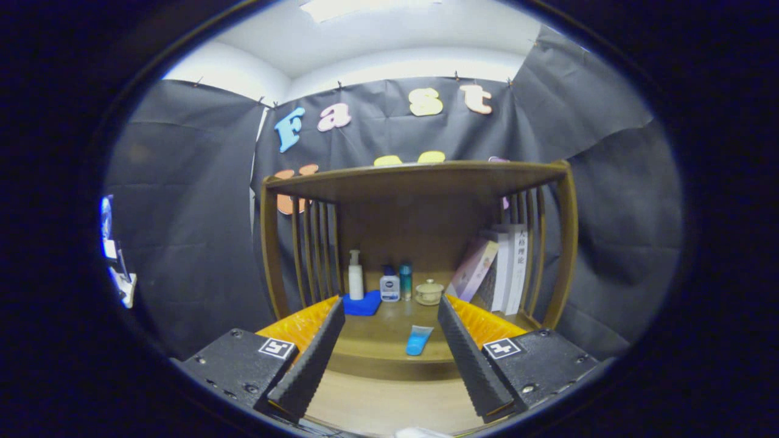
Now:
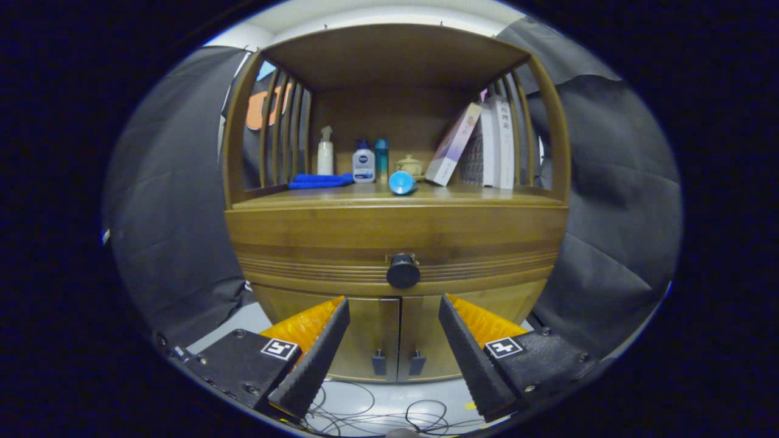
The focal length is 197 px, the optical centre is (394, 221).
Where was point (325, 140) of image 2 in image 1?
[354, 262]
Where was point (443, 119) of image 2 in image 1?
[464, 236]
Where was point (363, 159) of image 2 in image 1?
[389, 284]
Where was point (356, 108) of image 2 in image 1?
[381, 225]
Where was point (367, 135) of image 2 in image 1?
[392, 258]
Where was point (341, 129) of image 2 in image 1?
[367, 247]
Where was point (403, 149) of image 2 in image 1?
[426, 270]
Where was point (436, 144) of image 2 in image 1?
[457, 262]
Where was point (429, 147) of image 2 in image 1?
[449, 266]
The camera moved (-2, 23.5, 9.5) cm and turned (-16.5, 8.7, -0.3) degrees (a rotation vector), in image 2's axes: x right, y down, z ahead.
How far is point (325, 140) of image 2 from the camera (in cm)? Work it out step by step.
Match in image 1: (354, 262)
Lens distortion: too large to triangulate
Depth ≈ 49.5 cm
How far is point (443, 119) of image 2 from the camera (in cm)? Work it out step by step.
Match in image 1: (464, 236)
Lens distortion: too large to triangulate
Depth ≈ 50.6 cm
